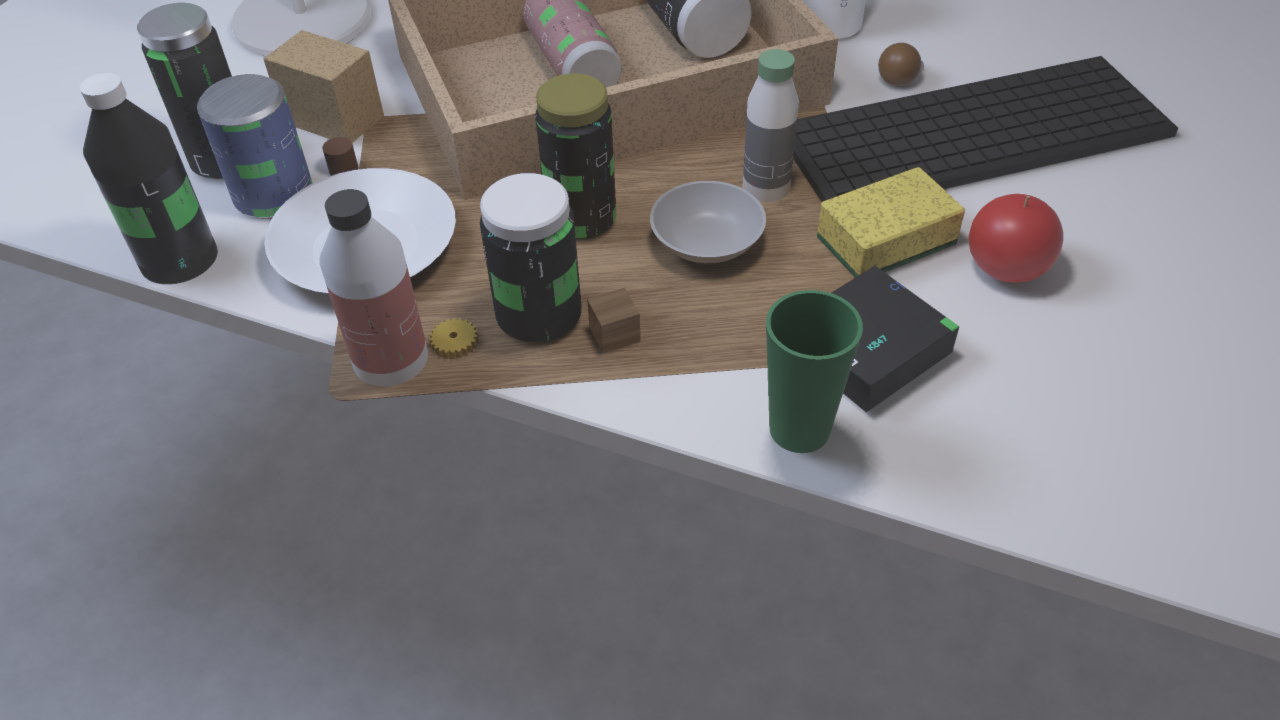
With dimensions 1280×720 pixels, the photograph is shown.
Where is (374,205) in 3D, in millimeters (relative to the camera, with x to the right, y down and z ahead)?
(-243, -141, 1007)

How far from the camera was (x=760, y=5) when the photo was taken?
1162 millimetres

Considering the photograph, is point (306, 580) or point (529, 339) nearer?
point (529, 339)

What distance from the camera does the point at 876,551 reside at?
1.75 m

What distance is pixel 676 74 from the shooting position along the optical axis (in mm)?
1015

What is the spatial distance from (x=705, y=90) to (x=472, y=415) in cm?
105.3

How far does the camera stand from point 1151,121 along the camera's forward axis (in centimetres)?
104.7

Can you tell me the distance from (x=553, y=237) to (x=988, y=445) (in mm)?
358

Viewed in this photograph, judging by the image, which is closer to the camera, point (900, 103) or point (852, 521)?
point (852, 521)

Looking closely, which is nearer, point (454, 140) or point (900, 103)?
point (454, 140)

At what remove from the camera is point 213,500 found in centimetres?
184.8

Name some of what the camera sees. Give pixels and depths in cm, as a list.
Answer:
- box [892,337]: 84.8 cm
- gear [453,338]: 89.0 cm

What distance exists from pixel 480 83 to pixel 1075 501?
708 mm

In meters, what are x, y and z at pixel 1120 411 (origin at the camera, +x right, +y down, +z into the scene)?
(0.365, 0.039, 0.835)

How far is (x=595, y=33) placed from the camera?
1083mm

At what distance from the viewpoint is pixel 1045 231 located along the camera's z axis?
2.894 ft

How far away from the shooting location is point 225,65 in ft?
3.24

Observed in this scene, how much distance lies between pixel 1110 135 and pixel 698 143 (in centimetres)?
38.8
